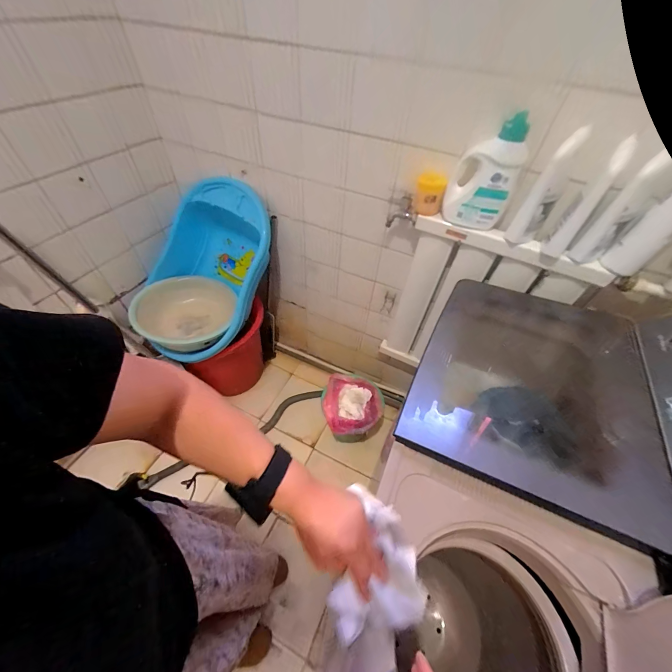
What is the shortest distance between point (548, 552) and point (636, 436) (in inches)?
19.17

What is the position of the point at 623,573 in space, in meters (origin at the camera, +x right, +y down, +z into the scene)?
(0.398, 0.329, 0.403)

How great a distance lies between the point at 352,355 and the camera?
1614mm

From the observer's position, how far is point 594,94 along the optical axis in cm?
56.6

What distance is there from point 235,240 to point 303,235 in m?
0.38

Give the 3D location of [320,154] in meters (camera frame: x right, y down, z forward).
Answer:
(-0.049, -0.566, 0.906)

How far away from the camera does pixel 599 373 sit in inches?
29.84

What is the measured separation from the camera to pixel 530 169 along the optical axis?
27.11 inches

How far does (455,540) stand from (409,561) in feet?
0.42

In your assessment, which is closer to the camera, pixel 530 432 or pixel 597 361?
pixel 597 361

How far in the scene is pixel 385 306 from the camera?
3.896 ft

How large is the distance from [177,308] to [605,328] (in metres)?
1.58

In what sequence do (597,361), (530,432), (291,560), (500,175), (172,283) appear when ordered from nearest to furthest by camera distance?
1. (500,175)
2. (597,361)
3. (530,432)
4. (291,560)
5. (172,283)

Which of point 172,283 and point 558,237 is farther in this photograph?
point 172,283

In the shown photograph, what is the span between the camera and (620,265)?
2.274 feet

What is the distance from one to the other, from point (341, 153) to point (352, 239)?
0.858 ft

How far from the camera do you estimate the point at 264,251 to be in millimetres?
1066

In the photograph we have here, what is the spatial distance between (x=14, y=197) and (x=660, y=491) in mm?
1913

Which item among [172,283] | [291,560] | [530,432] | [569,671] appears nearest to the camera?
[569,671]

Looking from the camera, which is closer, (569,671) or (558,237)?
(569,671)

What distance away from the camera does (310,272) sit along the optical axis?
1288 millimetres

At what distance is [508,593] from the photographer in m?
0.70

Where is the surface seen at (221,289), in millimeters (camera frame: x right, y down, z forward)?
(-553, -226, 1409)
